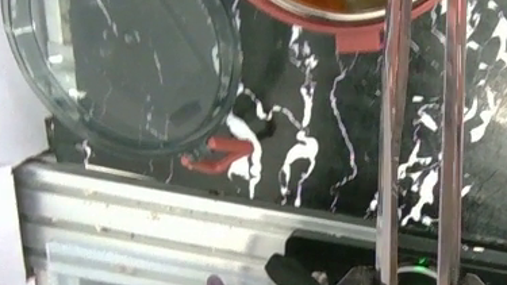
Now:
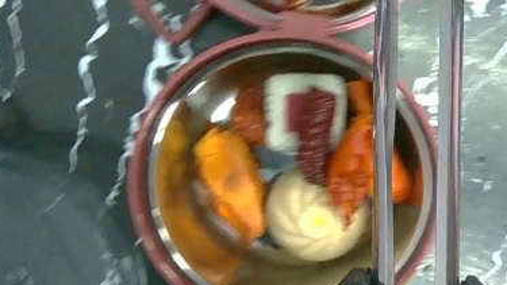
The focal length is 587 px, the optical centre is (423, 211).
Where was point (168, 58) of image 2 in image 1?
out of view
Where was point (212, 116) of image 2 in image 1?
out of view
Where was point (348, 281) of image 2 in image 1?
on the gripper
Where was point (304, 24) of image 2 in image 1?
out of view
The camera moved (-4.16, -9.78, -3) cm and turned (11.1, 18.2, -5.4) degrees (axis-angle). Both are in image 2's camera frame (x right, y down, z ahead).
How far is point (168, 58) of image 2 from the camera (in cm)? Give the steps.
In image 1: out of view, so can't triangulate
Depth by eye ≈ 33.7 cm
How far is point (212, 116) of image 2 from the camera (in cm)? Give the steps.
In image 1: out of view, so can't triangulate
Depth by eye ≈ 33.5 cm
